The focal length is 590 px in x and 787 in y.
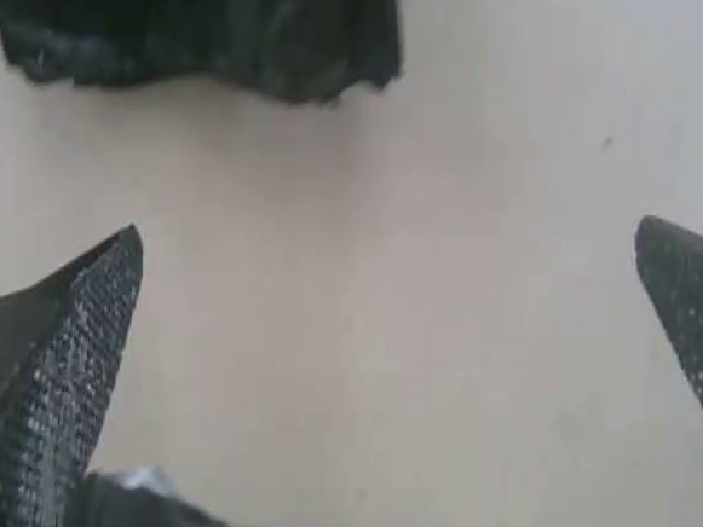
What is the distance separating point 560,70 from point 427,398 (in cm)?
23.9

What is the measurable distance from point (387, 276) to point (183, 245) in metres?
0.174

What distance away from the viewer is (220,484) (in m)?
0.590

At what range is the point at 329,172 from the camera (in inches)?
17.92

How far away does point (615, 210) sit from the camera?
1.445 feet

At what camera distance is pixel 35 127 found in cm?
46.1

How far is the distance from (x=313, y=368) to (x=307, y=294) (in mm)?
56

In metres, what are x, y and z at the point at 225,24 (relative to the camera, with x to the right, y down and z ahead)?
(-0.077, -0.110, 0.356)

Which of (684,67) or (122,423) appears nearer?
(684,67)

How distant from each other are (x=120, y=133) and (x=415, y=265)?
249 mm

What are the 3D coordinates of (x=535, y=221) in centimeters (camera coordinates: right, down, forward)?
(14.0, -2.4, 45.0)

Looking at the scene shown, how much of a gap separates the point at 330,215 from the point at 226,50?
0.467 feet

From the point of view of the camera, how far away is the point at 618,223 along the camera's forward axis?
1.459 ft

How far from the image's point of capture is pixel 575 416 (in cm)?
52.3

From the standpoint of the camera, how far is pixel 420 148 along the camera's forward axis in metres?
0.435

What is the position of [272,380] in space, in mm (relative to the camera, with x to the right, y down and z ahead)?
(-71, 79, 539)

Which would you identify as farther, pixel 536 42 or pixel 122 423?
pixel 122 423

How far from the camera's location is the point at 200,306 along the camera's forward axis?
518 millimetres

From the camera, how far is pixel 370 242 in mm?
476

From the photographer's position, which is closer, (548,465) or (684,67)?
(684,67)

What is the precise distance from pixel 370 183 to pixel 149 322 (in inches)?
8.99
